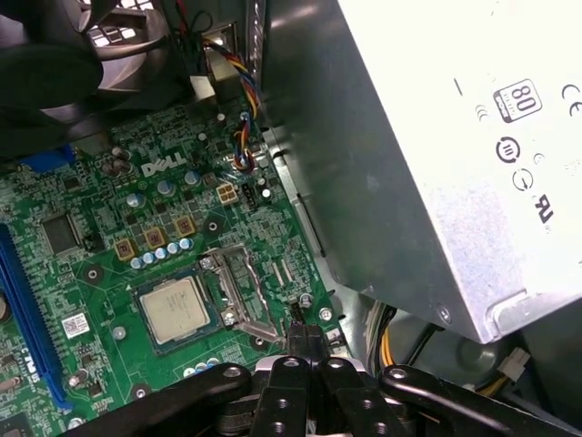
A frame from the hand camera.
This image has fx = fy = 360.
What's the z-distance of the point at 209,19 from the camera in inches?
4.9 inches
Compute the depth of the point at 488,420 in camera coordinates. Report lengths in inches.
3.3 inches
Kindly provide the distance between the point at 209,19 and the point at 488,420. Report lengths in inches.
5.7 inches
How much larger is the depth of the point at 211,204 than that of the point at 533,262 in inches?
5.2 inches
